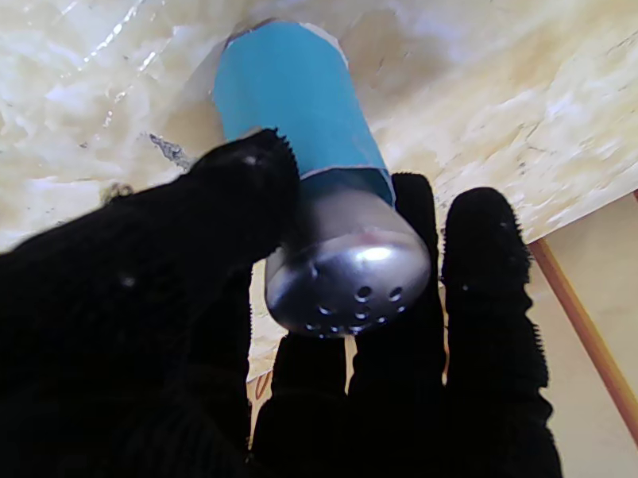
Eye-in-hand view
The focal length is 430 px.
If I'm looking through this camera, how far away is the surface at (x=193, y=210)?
It's about 2.6 inches away.
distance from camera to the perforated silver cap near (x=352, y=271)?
3.8 inches.
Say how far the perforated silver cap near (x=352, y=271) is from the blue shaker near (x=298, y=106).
Estimated: 1.9 inches.
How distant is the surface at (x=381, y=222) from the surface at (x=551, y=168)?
It's about 7.3 inches.
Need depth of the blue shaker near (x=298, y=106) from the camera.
Estimated at 4.5 inches.
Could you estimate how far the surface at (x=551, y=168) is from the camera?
Estimated at 9.5 inches.
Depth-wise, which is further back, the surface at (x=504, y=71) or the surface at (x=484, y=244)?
The surface at (x=504, y=71), it's more distant.
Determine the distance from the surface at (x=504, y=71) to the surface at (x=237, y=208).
About 5.7 inches.
